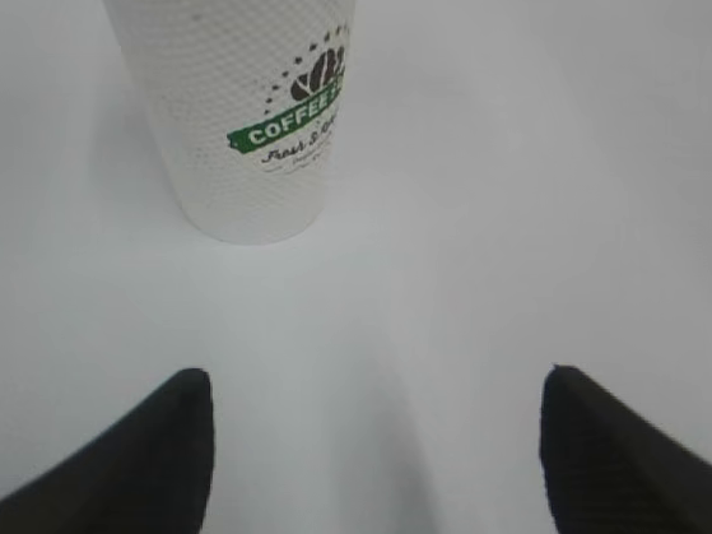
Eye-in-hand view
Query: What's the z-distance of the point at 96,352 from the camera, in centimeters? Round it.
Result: The point at 96,352 has a depth from the camera of 20 centimeters.
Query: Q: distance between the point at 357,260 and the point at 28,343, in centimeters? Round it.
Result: As the crow flies, the point at 357,260 to the point at 28,343 is 11 centimeters.
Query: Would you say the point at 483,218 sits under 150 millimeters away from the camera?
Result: no
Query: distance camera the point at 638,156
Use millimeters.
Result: The point at 638,156 sits 280 millimeters from the camera.
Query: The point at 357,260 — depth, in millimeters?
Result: Measured from the camera, the point at 357,260 is 234 millimeters away.
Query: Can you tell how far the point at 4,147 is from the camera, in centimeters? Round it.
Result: The distance from the camera to the point at 4,147 is 26 centimeters.
